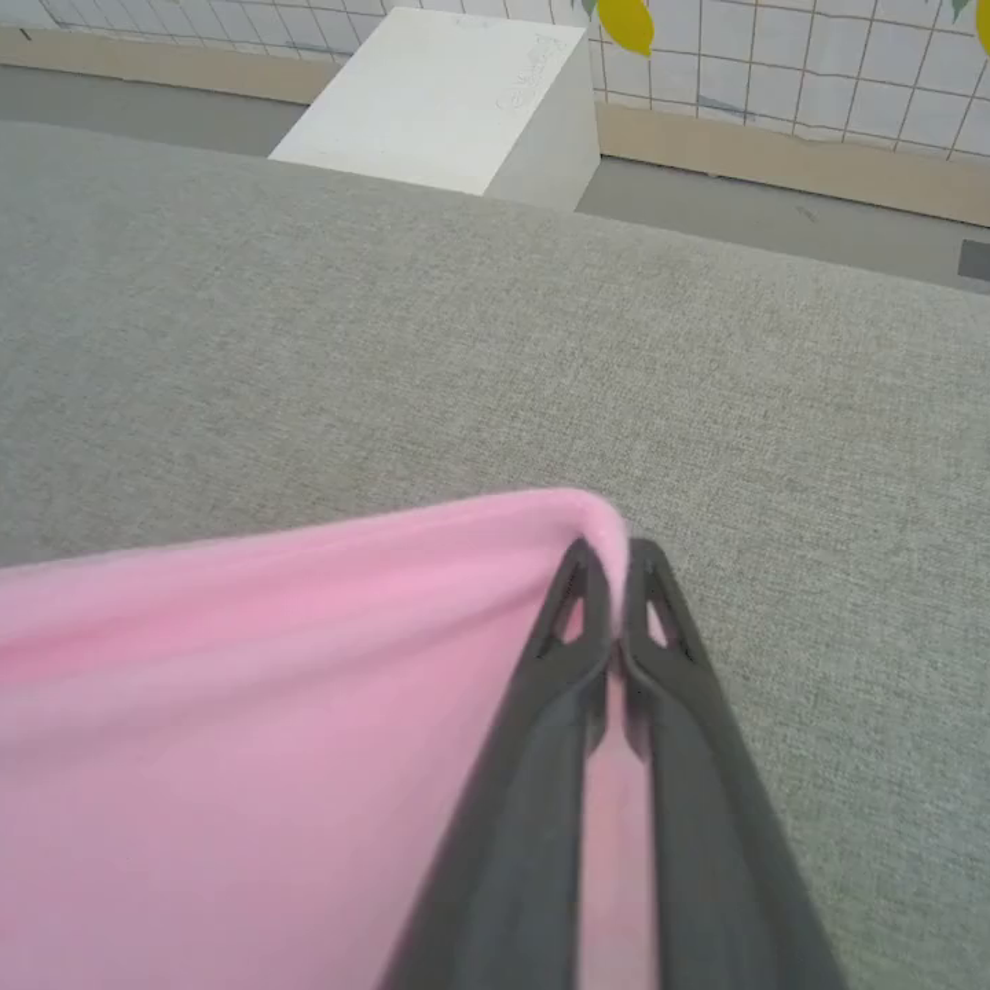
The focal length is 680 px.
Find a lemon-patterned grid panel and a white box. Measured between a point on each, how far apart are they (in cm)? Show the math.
Lemon-patterned grid panel: at (879, 61), depth ~ 56.2 cm
White box: at (450, 102), depth ~ 61.5 cm
Difference across the image ~ 37.1 cm
Depth difference = 61.5 - 56.2 = 5.3 cm
Straight-line distance = sqrt(difference across the image**2 + depth difference**2) = sqrt(37.1**2 + 5.3**2) = 37.5 cm
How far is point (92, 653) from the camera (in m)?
0.139
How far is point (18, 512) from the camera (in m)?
0.185
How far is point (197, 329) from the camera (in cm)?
21.5
